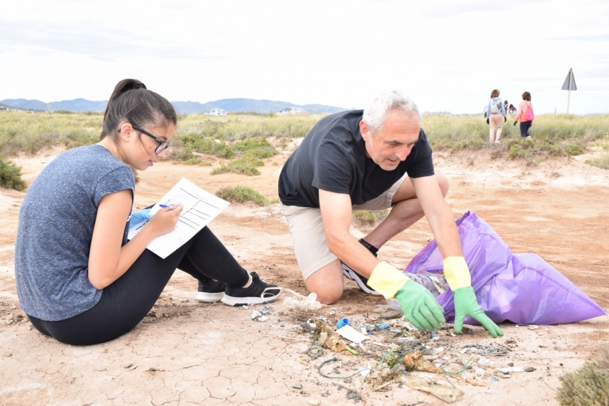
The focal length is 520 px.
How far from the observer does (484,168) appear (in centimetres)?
948

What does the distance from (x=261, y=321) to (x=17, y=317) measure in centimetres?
137

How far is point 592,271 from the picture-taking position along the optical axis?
4309 mm

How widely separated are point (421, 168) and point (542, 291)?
0.96m

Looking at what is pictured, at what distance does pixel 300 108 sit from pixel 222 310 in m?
34.6

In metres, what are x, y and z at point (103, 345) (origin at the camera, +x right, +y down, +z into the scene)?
(-0.95, 0.67, 2.47)

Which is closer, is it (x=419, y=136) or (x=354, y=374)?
(x=354, y=374)

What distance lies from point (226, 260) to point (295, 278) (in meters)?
1.13

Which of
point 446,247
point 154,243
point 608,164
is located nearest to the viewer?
point 154,243

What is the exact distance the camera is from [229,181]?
10227mm

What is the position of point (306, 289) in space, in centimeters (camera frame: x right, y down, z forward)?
(1, 61, 370)

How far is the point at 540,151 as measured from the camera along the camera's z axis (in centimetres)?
926

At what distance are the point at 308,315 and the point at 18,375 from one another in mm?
1489

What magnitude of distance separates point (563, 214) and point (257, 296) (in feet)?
17.8

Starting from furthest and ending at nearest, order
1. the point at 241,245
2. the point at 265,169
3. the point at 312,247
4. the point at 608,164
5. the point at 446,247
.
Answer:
the point at 265,169 → the point at 608,164 → the point at 241,245 → the point at 312,247 → the point at 446,247

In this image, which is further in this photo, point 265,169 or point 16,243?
point 265,169

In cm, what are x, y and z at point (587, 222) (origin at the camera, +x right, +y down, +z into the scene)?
(357, 24, 660)

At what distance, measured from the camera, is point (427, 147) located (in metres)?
3.15

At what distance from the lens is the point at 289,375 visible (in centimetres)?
221

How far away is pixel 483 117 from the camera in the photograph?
1653 cm

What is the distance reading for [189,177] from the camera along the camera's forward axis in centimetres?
1064

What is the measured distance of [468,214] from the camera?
3311 millimetres

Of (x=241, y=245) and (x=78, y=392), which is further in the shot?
(x=241, y=245)
